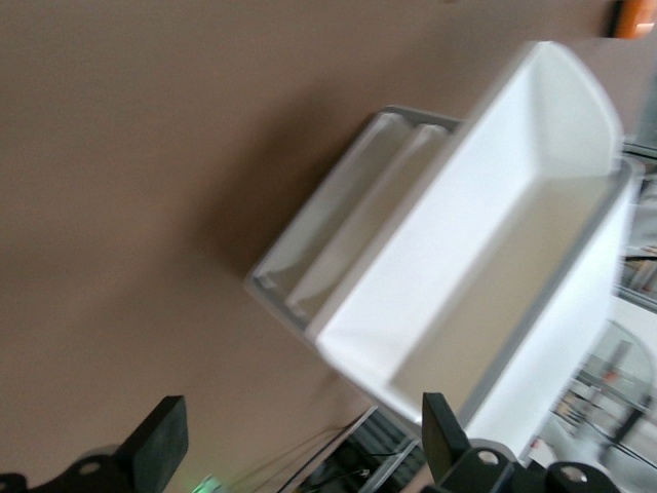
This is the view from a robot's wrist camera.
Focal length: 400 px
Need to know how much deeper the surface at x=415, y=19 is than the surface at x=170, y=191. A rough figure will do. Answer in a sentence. From the viewpoint, the surface at x=415, y=19 is farther than the surface at x=170, y=191 by approximately 11cm.
